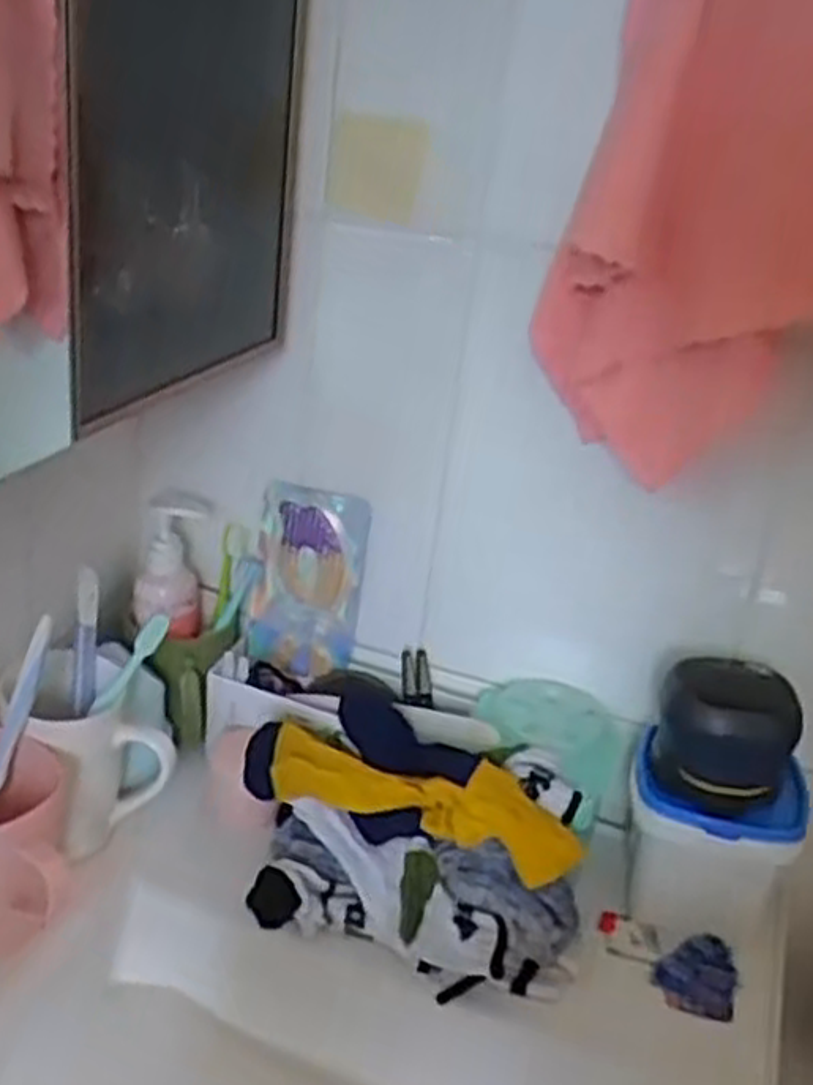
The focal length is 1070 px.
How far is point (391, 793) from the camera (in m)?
0.637
